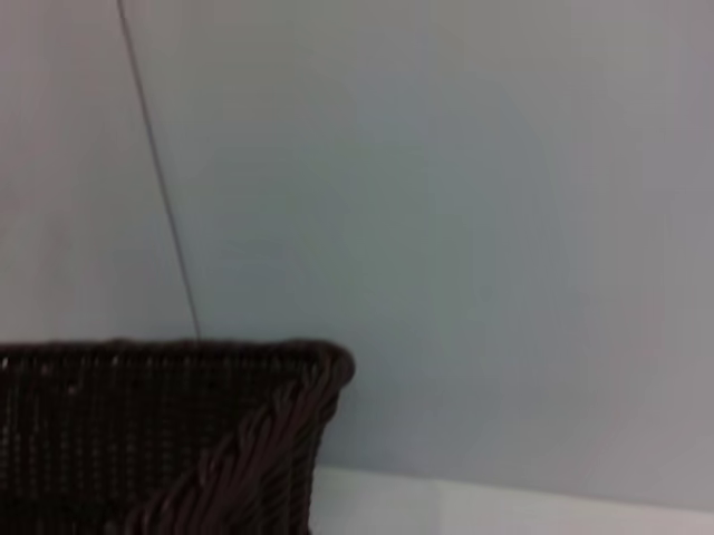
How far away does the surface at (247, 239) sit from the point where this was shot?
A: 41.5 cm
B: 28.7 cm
A
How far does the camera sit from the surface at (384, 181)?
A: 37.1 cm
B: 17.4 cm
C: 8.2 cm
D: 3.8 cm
A
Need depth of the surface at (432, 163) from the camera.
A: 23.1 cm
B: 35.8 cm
B
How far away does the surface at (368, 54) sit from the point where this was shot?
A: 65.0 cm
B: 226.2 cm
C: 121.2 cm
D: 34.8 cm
D
